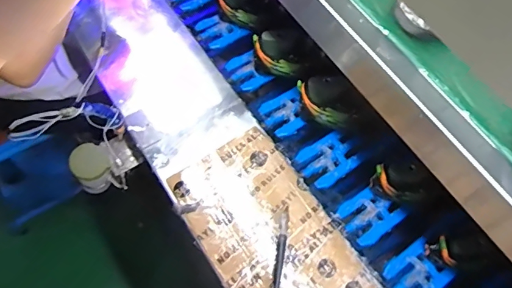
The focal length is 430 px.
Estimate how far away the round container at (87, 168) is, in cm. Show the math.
Opposite edges: (91, 143), (91, 193)
Actual size ≈ 10.7 cm
Size in the image = 193 − 143 = 50 px
Depth = focal length × actual size ÷ size in the image = 430 × 10.7 ÷ 50 = 92.0 cm
